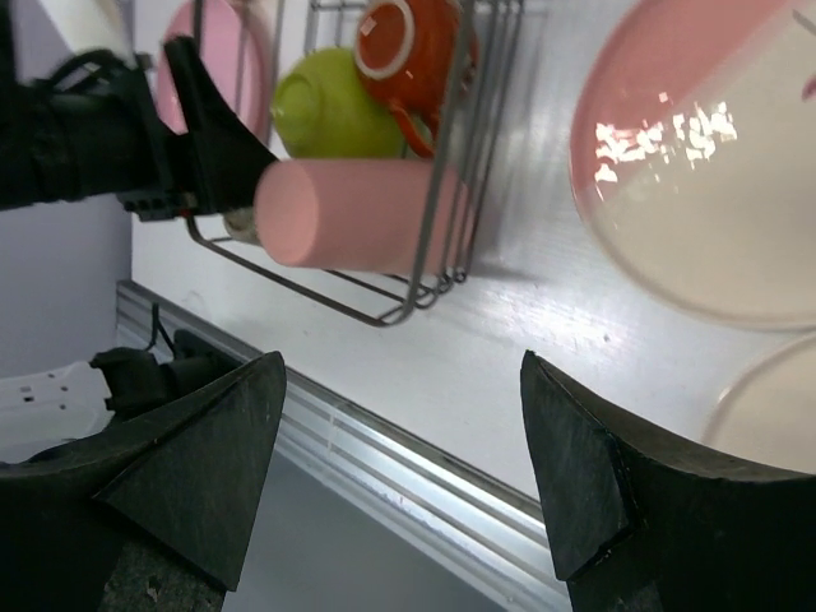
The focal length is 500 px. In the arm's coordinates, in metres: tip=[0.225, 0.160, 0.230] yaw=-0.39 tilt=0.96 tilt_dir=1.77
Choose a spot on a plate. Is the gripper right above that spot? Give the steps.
Plate: pixel (692, 166)
Where the gripper would land: (629, 298)
Offset right in the image ~ 0.033 m
Offset up in the image ~ 0.081 m
Image right, in the arm's axes = (cos(yaw), sin(yaw)) = (cos(-0.39), sin(-0.39)) = (0.925, -0.380)
Image up, in the arm's axes = (-sin(yaw), cos(yaw)) = (0.380, 0.925)
Move = offset right * image right + offset up * image up = 0.033 * (0.925, -0.380) + 0.081 * (0.380, 0.925) = (0.061, 0.062) m
New position = tip + move = (0.225, 0.160) + (0.061, 0.062) = (0.286, 0.222) m
Length of the move = sqrt(0.061**2 + 0.062**2) = 0.087 m
Lined up (within 0.02 m)? 0.087 >= 0.02, so no
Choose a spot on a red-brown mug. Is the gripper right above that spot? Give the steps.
Red-brown mug: pixel (406, 37)
Where the gripper would land: (629, 298)
Offset right in the image ~ -0.113 m
Offset up in the image ~ 0.160 m
Image right, in the arm's axes = (cos(yaw), sin(yaw)) = (cos(-0.39), sin(-0.39)) = (0.925, -0.380)
Image up, in the arm's axes = (-sin(yaw), cos(yaw)) = (0.380, 0.925)
Move = offset right * image right + offset up * image up = -0.113 * (0.925, -0.380) + 0.160 * (0.380, 0.925) = (-0.044, 0.191) m
New position = tip + move = (0.225, 0.160) + (-0.044, 0.191) = (0.181, 0.351) m
Length of the move = sqrt((-0.044)**2 + 0.191**2) = 0.196 m
Lined up (within 0.02 m)? 0.196 >= 0.02, so no
